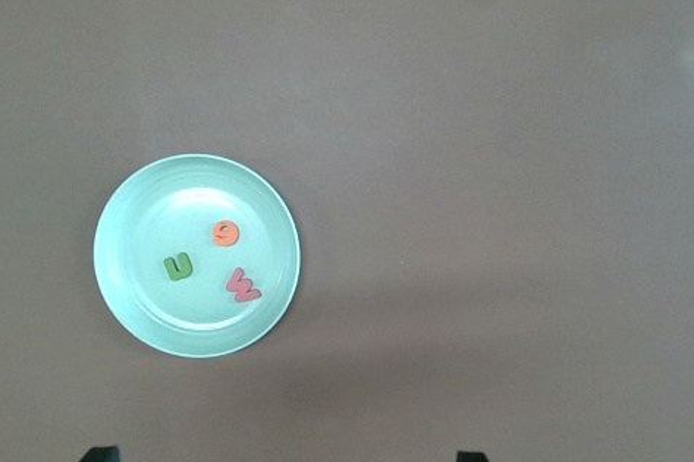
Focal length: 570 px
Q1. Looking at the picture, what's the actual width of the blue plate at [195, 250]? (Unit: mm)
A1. 198mm

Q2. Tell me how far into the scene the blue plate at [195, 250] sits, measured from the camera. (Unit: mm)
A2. 566mm

